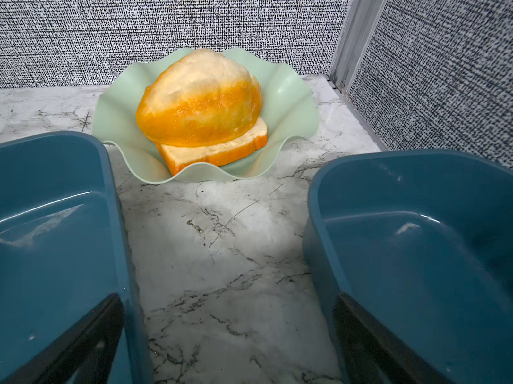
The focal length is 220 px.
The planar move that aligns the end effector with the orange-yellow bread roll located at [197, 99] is 3.2 centimetres left and 6.8 centimetres up.
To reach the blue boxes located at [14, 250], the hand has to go left.
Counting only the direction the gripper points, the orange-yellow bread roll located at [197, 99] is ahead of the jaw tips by 14.0 centimetres.
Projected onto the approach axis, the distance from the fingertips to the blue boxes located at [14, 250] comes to 7.8 centimetres.
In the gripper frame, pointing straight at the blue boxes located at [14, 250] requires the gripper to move down.
